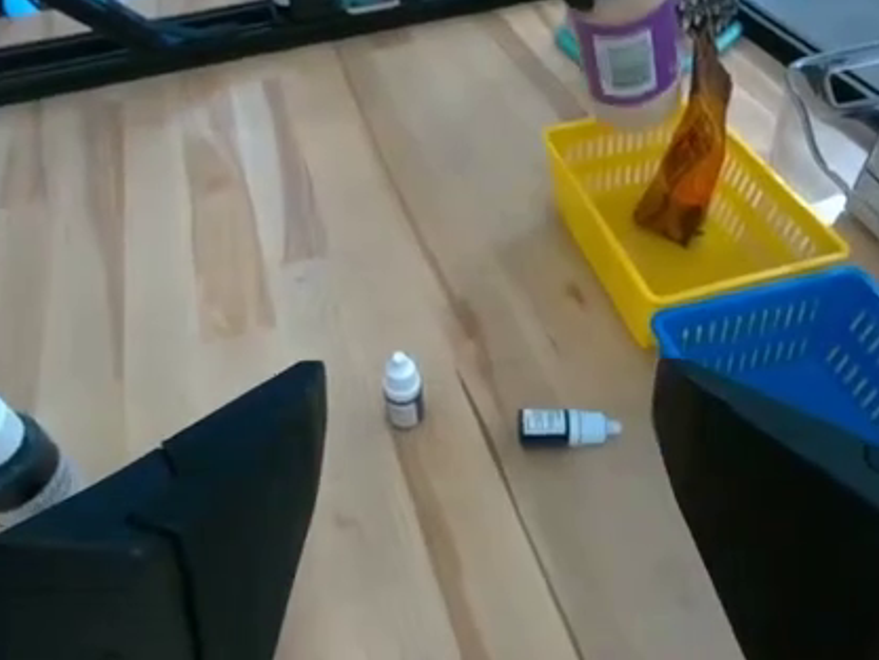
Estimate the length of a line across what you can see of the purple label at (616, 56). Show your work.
Real size ≈ 4.3 cm
Edges: (583, 62), (676, 46)
Apparent size = sqrt((676 - 583)^2 + (62 - 46)^2) = 94 px
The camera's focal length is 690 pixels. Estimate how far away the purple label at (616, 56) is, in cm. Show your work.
Distance from the camera = focal length * real size / apparent size = 690 * 4.3 / 94 = 31.6 cm
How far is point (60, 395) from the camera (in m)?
0.369
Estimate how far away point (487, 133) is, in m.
0.522
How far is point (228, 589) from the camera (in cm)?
6.9
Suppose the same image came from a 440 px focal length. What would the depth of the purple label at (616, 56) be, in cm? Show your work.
Distance from the camera = focal length * real size / apparent size = 440 * 4.3 / 94 = 20.1 cm
